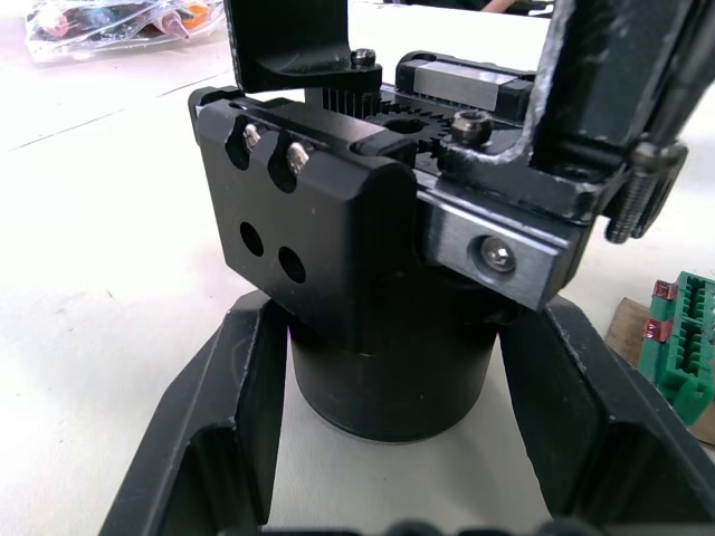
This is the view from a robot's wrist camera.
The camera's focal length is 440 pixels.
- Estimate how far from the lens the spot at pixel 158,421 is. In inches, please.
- Roughly 2.4 in from the viewpoint.
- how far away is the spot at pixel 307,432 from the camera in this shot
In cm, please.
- I'd say 9.9 cm.
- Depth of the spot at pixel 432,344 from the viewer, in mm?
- I'd estimate 75 mm.
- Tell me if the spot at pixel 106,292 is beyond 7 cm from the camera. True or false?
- true
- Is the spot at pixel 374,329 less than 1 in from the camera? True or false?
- false
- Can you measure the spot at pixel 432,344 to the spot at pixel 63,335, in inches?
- My estimate is 4.1 in.
